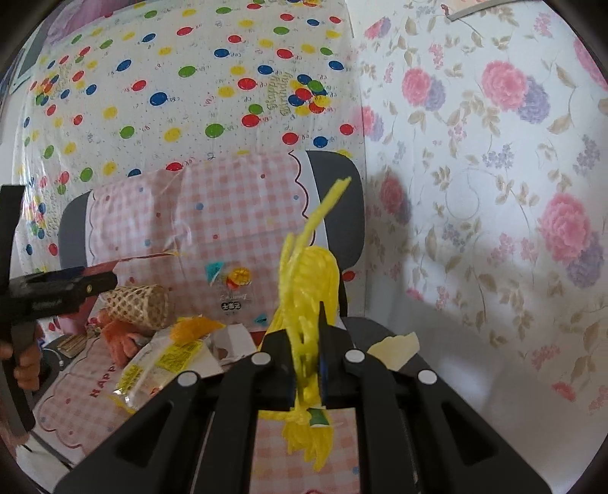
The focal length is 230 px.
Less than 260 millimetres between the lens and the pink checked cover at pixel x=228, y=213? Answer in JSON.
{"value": false}
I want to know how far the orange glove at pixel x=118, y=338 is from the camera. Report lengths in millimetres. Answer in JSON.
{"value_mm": 329}
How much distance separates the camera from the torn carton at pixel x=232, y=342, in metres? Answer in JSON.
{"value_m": 0.374}
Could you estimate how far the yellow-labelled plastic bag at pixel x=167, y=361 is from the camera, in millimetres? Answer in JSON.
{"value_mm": 267}
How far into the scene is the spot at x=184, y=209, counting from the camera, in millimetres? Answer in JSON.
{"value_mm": 421}
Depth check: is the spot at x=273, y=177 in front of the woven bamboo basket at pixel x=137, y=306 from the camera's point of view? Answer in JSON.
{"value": false}
